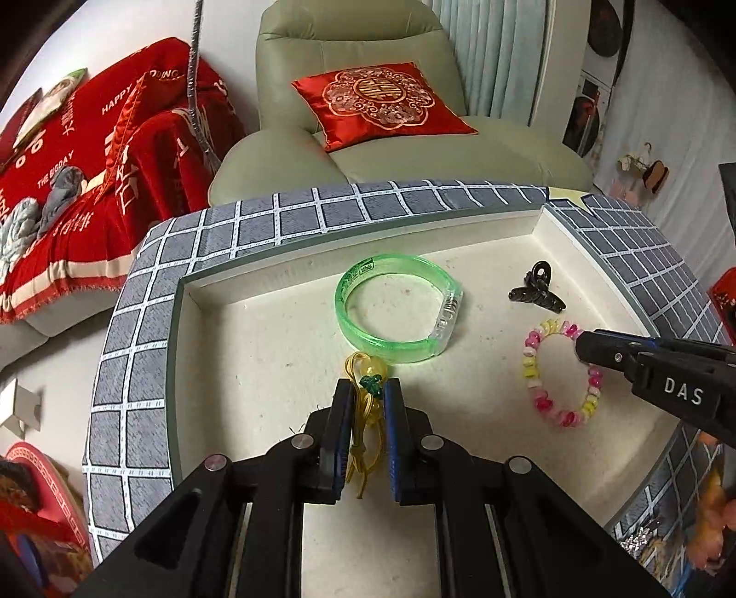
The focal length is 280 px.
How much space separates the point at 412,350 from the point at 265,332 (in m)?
0.086

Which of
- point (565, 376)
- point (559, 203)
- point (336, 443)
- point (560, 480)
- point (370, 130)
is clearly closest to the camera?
point (336, 443)

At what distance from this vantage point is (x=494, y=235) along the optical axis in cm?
21.1

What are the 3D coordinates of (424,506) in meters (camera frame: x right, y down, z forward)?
(0.024, 0.087, 0.106)

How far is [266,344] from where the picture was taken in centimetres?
15.6

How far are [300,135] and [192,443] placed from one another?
72.6 centimetres

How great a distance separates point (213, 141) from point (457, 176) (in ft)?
2.661

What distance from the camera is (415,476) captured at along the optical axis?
0.069 m

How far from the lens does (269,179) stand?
41.4 cm

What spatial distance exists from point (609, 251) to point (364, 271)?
0.279 metres

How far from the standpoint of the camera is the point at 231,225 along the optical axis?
231mm

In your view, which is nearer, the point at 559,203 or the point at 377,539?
the point at 377,539

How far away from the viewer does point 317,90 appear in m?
0.613

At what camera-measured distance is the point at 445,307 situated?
15.4 centimetres

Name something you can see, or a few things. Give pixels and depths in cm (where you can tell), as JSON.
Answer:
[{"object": "green armchair", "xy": [396, 138], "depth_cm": 58.3}, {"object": "green bangle", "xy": [396, 308]}, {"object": "yellow cord charm", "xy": [366, 400]}, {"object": "pink-and-yellow bead bracelet", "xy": [559, 373]}, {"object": "red-draped sofa", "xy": [92, 175]}, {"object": "cream tray", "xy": [258, 350], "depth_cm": 15.3}]

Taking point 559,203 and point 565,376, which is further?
point 559,203

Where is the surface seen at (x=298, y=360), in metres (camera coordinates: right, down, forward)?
(-0.040, 0.025, 0.150)

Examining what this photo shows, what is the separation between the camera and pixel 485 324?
16.5cm
